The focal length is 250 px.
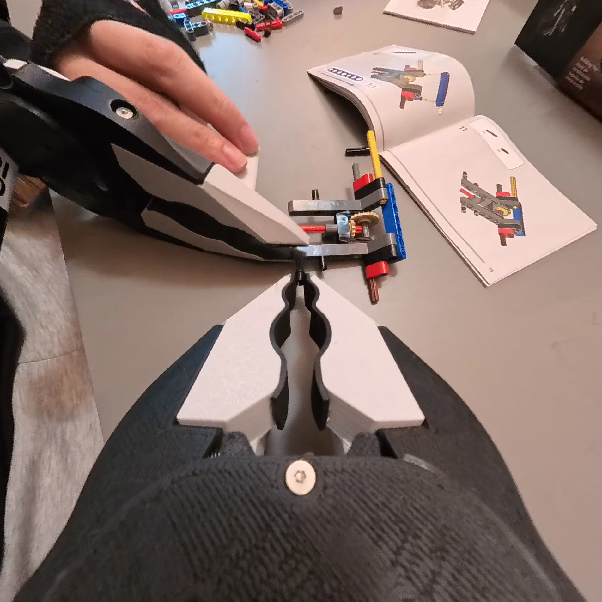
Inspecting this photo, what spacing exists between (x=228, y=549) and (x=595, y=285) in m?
0.251

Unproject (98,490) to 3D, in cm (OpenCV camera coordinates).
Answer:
(-4.1, 3.8, 5.1)

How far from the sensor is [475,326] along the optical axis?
6.36 inches

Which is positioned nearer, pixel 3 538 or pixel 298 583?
pixel 298 583

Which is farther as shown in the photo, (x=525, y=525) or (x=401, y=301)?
(x=401, y=301)

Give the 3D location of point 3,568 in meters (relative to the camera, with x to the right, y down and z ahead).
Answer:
(-0.182, 0.163, 0.156)

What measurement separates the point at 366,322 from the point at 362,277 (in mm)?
83

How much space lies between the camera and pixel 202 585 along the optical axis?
0.125ft

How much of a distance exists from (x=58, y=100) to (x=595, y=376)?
0.981 ft

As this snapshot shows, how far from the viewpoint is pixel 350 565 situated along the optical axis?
40 mm

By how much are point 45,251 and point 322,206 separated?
28.2 cm

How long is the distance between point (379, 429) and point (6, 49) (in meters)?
0.220

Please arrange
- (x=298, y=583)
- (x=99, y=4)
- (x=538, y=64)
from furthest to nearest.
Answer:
(x=538, y=64) → (x=99, y=4) → (x=298, y=583)

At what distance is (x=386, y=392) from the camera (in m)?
0.071

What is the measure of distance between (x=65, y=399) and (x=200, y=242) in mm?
171

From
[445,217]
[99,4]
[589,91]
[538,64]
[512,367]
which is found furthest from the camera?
[538,64]

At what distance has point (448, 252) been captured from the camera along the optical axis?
7.12 inches

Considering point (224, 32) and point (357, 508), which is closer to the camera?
point (357, 508)

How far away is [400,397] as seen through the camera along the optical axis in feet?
0.228

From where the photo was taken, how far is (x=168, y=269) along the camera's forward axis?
176 mm

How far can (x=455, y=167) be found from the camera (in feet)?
0.672

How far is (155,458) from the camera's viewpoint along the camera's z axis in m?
0.056

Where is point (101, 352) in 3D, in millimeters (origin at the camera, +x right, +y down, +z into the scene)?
(-122, 31, 156)
